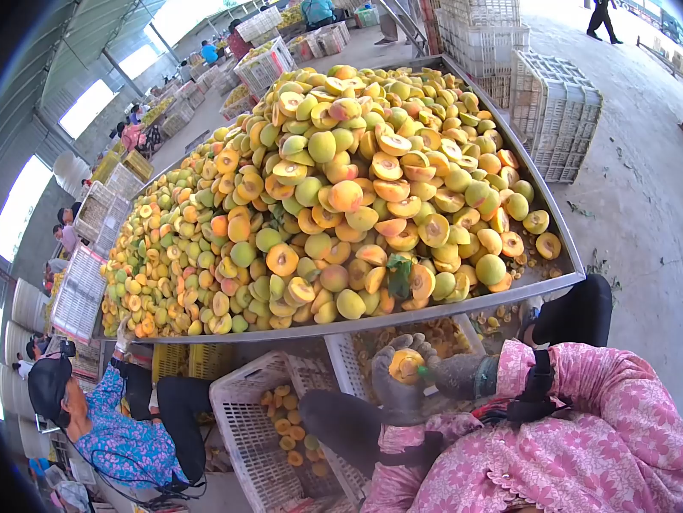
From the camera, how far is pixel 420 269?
1.509ft

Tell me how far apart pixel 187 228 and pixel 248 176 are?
13.55 inches

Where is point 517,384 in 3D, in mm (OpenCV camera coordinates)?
(219, 163, 248)

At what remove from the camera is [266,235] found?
1.967 feet

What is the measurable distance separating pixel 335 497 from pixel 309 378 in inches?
18.47

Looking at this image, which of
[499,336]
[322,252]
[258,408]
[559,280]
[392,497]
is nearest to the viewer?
[392,497]

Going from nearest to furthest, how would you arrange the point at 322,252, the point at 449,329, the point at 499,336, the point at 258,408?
the point at 322,252, the point at 449,329, the point at 499,336, the point at 258,408

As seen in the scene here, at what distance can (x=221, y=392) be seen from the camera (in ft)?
2.44

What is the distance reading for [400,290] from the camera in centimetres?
50.1

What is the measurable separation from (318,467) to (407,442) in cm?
69.4

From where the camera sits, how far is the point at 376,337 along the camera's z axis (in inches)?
31.39

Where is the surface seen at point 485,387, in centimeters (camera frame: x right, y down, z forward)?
(18.8, 17.4, 27.8)

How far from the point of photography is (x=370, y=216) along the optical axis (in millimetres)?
485

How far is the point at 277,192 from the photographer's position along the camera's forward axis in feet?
1.74

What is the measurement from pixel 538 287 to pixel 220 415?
3.133 feet

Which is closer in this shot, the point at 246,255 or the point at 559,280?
the point at 559,280

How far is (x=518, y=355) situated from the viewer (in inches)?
10.65

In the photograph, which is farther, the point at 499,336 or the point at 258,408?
the point at 258,408

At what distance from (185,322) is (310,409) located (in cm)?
54.6

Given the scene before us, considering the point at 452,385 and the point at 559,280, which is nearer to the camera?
the point at 452,385

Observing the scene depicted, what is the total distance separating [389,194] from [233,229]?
40.8cm

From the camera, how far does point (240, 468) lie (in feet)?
1.90

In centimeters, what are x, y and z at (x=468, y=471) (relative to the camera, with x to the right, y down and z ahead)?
(14.3, 25.3, 20.5)
